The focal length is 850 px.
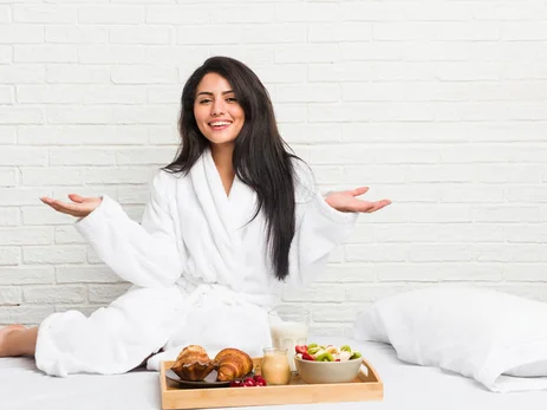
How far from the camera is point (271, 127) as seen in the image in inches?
112

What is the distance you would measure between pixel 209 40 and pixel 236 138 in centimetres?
58

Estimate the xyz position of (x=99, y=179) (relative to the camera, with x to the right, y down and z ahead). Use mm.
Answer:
(-664, -99, 3222)

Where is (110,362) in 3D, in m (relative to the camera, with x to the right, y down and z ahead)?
(-0.45, 0.43, 2.31)

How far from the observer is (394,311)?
2.57 metres

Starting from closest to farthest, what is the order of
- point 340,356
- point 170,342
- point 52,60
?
point 340,356, point 170,342, point 52,60

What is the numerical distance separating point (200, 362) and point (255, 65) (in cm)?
151

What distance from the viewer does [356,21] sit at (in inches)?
127

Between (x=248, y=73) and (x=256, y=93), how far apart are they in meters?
0.07

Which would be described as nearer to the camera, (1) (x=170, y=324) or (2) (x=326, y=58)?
(1) (x=170, y=324)

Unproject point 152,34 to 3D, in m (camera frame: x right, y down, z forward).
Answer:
(-0.46, -0.64, 3.20)

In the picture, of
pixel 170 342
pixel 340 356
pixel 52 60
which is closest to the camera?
pixel 340 356

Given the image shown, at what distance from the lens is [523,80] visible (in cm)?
329

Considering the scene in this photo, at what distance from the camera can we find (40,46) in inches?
126

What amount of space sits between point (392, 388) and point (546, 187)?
154 centimetres

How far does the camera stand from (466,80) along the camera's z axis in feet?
10.7

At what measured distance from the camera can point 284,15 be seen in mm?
3218

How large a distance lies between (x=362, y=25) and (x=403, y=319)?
1258mm

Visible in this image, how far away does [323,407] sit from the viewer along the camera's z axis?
1909mm

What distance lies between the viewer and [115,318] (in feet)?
7.90

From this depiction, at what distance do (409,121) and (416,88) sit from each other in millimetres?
128

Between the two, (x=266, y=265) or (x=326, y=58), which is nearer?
(x=266, y=265)

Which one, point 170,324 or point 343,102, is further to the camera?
point 343,102
